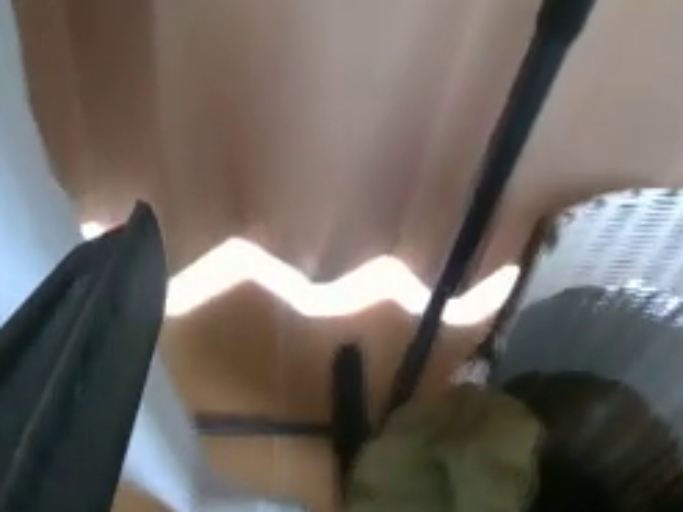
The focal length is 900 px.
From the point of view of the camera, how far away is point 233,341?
1102mm

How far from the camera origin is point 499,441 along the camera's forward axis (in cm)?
59.4

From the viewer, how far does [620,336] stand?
0.955 m

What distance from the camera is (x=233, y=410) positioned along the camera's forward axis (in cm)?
106.1

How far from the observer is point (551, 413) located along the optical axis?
1.007 metres
